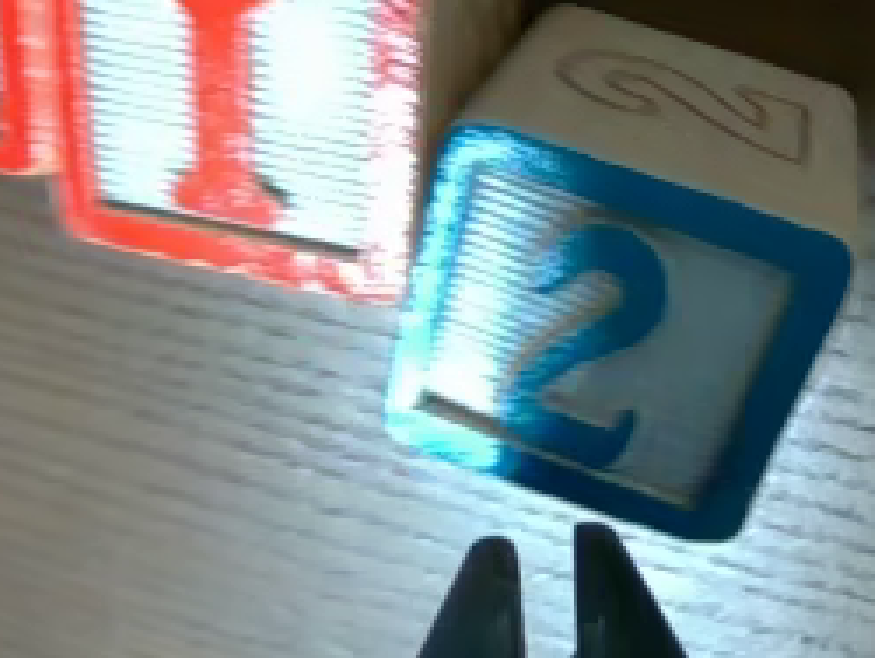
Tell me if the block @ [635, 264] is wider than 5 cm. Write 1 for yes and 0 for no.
0
